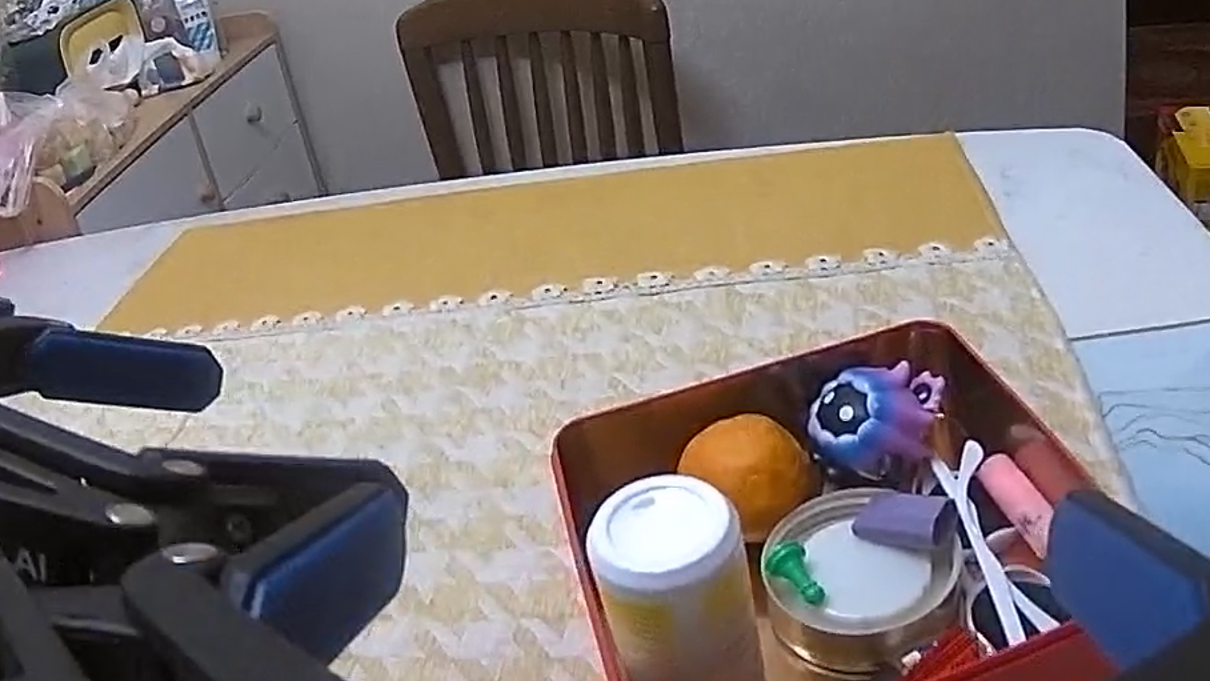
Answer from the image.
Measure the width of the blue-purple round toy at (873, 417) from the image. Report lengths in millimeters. 51 millimeters
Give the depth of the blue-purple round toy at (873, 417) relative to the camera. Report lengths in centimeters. 39.7 centimeters
